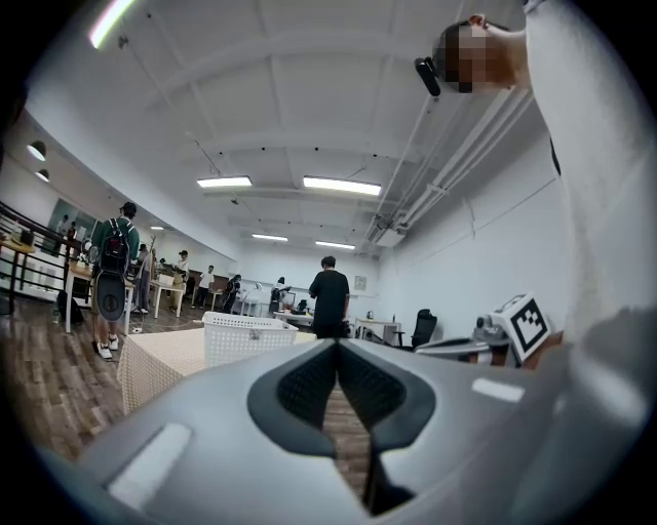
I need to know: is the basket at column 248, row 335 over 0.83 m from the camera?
No.
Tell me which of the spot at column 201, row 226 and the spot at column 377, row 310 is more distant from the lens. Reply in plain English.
It would be the spot at column 377, row 310.
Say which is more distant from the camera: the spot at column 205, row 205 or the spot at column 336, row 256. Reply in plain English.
I'd go with the spot at column 336, row 256.
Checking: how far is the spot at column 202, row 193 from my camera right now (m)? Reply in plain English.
Somewhere near 3.38 m.
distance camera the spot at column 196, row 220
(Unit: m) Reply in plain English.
3.35 m, roughly.
